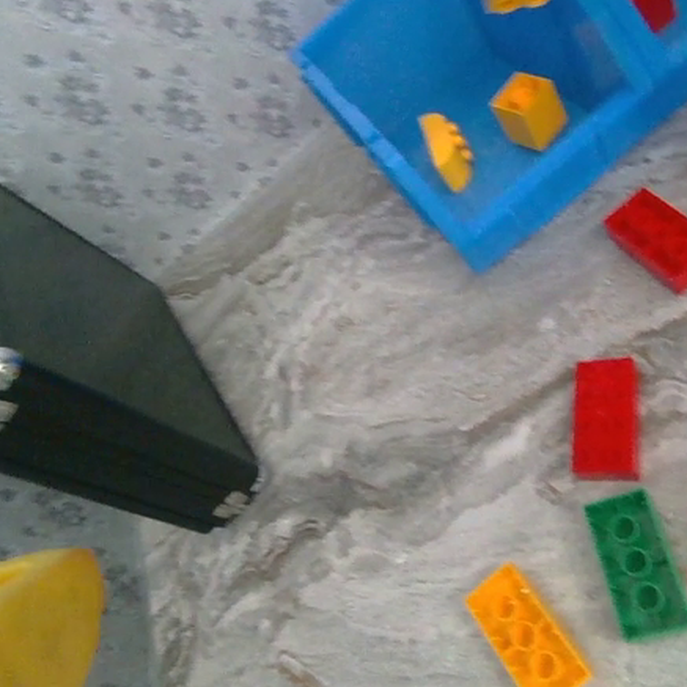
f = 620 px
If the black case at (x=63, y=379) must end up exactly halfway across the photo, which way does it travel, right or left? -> right
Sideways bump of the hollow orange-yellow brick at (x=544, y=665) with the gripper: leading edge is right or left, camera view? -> right
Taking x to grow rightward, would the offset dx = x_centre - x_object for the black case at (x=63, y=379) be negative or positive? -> positive
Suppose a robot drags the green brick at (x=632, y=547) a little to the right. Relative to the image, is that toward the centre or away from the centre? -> away from the centre
